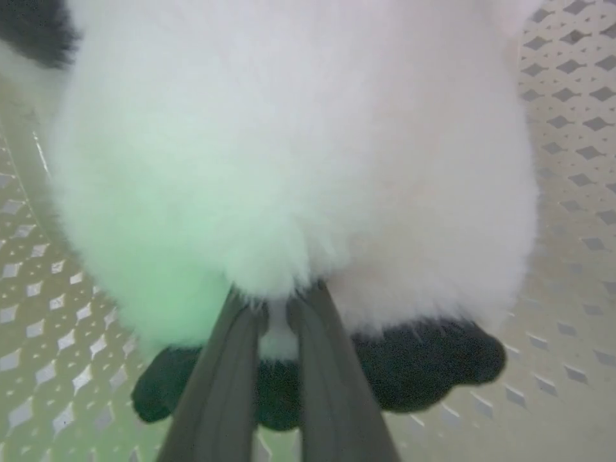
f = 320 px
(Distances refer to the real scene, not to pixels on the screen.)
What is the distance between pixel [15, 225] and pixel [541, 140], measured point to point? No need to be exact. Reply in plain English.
Around 25cm, point to point.
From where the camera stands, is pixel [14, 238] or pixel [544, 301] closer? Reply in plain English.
It's pixel [14, 238].
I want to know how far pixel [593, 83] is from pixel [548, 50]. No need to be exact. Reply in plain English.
Approximately 3cm.
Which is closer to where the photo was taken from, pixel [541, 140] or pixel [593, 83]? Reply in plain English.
Pixel [593, 83], I think.
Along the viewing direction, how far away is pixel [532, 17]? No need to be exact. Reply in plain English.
The depth is 15cm.
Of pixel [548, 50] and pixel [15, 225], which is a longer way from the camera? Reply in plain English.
Looks like pixel [548, 50].
